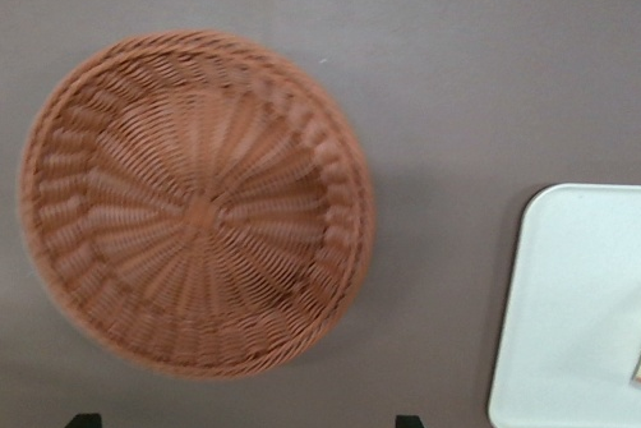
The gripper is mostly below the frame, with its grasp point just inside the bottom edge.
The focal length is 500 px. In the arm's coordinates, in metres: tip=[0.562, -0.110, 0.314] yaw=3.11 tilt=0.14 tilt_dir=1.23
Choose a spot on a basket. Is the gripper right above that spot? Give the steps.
Basket: at (197, 198)
Spot straight below the gripper: (288, 223)
Gap right in the picture: about -0.080 m
Gap up in the picture: about 0.022 m
Picture right, in the arm's axes = (cos(yaw), sin(yaw)) = (cos(3.11), sin(3.11)) = (-1.000, 0.032)
Picture up, in the arm's axes = (-sin(yaw), cos(yaw)) = (-0.032, -1.000)
Move = gap right * picture right + gap up * picture up = -0.080 * (-1.000, 0.032) + 0.022 * (-0.032, -1.000) = (0.079, -0.025) m
Target = tip + move = (0.562, -0.110) + (0.079, -0.025) = (0.641, -0.135) m
Distance to move = sqrt(0.079^2 + (-0.025)^2) = 0.083 m
Lined up (within 0.02 m)? 0.083 >= 0.02, so no
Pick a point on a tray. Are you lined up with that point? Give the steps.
Tray: at (580, 322)
Spot straight below the gripper: (288, 223)
Gap right in the picture: about 0.285 m
Gap up in the picture: about -0.103 m
Picture right, in the arm's axes = (cos(yaw), sin(yaw)) = (cos(3.11), sin(3.11)) = (-1.000, 0.032)
Picture up, in the arm's axes = (-sin(yaw), cos(yaw)) = (-0.032, -1.000)
Move = gap right * picture right + gap up * picture up = 0.285 * (-1.000, 0.032) + (-0.103) * (-0.032, -1.000) = (-0.282, 0.112) m
Target = tip + move = (0.562, -0.110) + (-0.282, 0.112) = (0.280, 0.002) m
Distance to move = sqrt((-0.282)^2 + 0.112^2) = 0.303 m
Lined up (within 0.02 m)? 0.303 >= 0.02, so no
